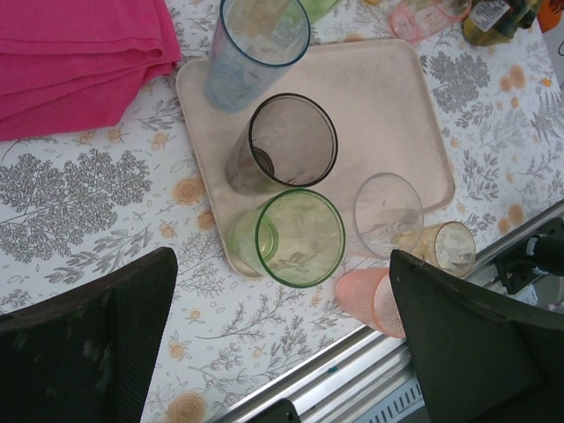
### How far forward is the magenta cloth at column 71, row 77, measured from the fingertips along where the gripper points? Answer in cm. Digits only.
23.3

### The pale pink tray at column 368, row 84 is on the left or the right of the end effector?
right

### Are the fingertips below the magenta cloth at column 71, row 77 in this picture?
yes

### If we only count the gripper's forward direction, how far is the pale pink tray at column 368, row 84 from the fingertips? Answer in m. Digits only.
0.391

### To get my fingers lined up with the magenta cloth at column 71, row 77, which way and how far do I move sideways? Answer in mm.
left 208

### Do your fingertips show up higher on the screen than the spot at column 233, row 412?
yes

